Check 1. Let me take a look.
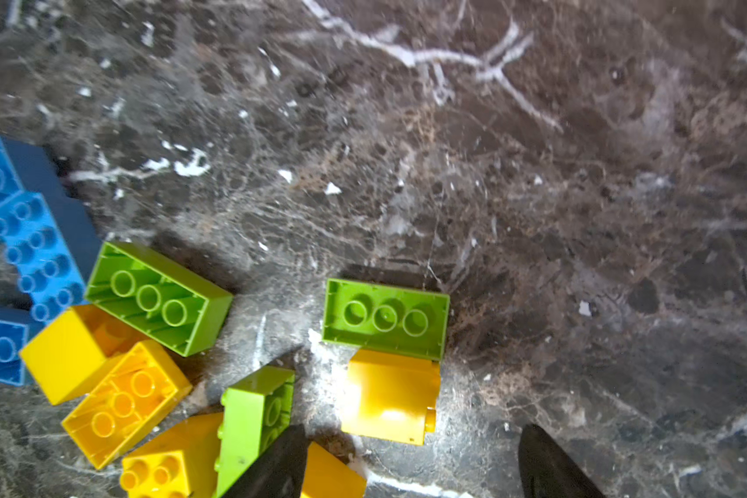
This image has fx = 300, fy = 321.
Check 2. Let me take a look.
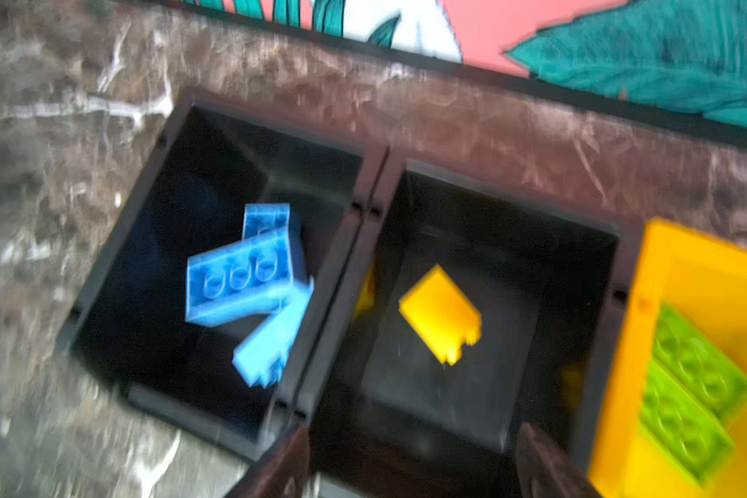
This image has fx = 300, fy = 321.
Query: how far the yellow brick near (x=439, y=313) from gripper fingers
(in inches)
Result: 3.2 in.
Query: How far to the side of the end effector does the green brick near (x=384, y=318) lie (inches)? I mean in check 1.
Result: Left by 0.5 in.
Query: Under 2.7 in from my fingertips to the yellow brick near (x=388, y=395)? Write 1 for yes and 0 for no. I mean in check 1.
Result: 1
